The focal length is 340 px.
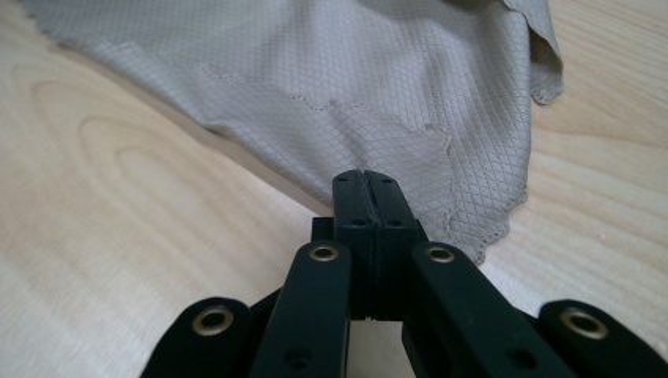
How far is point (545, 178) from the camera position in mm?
124

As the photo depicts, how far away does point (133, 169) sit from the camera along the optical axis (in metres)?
0.121

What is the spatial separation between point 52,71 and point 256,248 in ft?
0.383

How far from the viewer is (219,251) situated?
10.8 cm

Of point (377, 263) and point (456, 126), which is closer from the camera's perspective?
point (377, 263)

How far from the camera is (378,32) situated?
150 millimetres

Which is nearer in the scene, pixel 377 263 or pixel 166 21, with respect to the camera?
pixel 377 263

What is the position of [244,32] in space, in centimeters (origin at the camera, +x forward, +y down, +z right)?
(15.1, -6.9, -3.9)

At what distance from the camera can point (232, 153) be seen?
124mm

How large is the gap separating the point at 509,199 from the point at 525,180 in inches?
0.68

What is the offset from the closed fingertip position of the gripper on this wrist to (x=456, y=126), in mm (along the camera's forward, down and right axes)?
(4, -28, 33)

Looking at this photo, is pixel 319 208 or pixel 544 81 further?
pixel 544 81

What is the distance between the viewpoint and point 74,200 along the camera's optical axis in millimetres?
114

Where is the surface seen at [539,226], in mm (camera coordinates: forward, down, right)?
(116, 13, 70)

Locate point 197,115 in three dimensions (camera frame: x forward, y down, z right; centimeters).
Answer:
(12.9, -2.8, -5.1)

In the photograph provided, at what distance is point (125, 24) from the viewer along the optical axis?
151mm

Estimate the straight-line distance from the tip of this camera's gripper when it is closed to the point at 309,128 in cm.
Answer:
3.2

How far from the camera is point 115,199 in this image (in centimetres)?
11.5

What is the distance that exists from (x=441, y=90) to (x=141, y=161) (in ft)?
0.365

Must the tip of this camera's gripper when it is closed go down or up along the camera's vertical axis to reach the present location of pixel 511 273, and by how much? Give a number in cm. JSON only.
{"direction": "down", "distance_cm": 2.0}

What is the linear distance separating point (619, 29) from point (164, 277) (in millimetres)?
223

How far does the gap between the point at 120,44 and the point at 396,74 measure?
116mm

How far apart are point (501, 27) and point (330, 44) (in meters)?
0.069

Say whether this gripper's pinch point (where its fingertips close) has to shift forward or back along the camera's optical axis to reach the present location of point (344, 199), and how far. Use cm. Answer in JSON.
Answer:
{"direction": "back", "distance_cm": 2.6}

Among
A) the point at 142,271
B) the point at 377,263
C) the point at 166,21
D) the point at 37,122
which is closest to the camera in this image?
the point at 377,263

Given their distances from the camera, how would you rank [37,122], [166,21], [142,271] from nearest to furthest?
[142,271]
[37,122]
[166,21]

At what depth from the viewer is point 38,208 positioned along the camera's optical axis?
0.113 meters
